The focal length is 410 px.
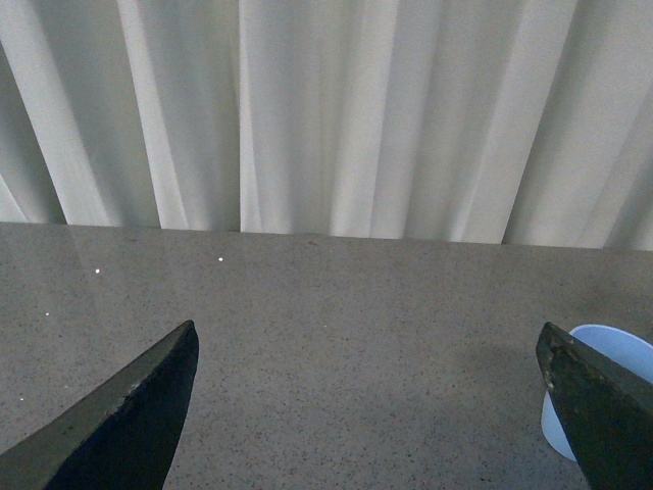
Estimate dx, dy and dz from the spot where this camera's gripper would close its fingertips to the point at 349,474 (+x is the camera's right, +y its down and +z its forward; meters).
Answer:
(0.011, 0.164, 0.235)

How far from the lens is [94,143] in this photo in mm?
603

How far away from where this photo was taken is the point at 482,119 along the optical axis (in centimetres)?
56.7

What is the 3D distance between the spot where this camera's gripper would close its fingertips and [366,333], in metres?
0.392

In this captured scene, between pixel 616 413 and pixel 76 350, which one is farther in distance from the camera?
pixel 76 350

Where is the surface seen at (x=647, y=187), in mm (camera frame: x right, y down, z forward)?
(494, -98, 619)

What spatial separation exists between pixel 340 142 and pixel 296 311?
0.854ft

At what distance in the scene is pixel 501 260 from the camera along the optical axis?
2.075ft

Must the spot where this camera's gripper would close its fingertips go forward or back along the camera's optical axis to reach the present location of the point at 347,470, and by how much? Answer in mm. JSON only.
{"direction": "forward", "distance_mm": 238}

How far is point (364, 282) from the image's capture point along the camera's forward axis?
0.573m

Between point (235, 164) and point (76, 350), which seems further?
point (235, 164)

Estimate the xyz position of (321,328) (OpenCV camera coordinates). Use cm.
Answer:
(-0.5, 9.3, 48.9)

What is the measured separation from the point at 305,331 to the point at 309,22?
0.391m

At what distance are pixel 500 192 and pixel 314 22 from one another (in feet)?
1.183

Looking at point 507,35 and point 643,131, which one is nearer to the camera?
point 507,35

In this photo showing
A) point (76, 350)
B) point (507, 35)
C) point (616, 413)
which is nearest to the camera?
point (616, 413)

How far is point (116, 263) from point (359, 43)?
45.3 centimetres

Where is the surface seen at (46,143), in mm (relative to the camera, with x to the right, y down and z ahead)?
(-412, -158, 594)

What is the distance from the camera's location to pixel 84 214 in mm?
672

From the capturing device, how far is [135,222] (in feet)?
2.347

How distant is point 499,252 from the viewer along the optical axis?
2.145ft

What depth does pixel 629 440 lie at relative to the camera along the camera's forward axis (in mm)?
73

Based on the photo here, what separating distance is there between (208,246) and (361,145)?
28.1cm

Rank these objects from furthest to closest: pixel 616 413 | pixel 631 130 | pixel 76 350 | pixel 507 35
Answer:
pixel 631 130 > pixel 507 35 > pixel 76 350 > pixel 616 413

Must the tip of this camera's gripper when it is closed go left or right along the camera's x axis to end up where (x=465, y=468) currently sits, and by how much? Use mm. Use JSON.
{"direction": "right", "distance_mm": 110}

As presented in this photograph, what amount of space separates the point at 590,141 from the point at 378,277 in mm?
353

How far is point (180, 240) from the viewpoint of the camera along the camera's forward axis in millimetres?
651
